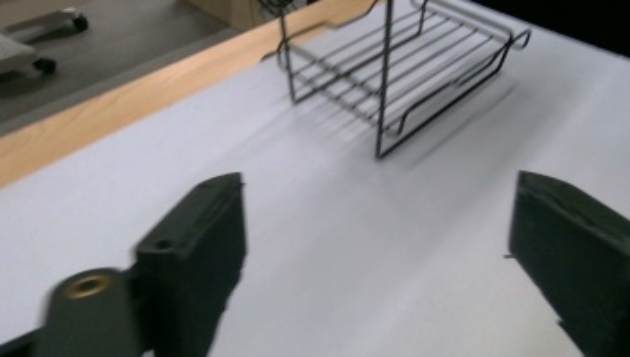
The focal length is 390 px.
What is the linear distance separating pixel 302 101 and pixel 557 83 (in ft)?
0.86

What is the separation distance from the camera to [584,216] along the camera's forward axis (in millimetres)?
73

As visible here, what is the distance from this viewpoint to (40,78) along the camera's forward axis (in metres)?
1.53

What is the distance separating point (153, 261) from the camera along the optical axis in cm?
6.8

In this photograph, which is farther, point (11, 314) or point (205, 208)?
point (11, 314)

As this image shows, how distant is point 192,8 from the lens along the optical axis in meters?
1.91

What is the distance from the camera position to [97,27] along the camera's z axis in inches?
70.57

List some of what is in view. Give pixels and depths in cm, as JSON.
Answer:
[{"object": "rack", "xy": [397, 67], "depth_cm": 41.0}]

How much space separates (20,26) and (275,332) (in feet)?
6.88

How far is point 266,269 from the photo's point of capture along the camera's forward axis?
25.5cm

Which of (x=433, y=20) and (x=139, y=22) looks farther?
(x=139, y=22)

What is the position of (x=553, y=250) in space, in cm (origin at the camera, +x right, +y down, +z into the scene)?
(5.0, 1.5, 7.9)

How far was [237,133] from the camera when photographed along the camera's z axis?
346 mm

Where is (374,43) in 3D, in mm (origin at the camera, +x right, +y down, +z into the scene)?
(68, -153, 439)

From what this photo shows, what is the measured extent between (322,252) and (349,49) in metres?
0.26

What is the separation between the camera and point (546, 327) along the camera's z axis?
221 millimetres

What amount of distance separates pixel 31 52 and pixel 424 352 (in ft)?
5.79

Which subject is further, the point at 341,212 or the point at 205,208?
the point at 341,212
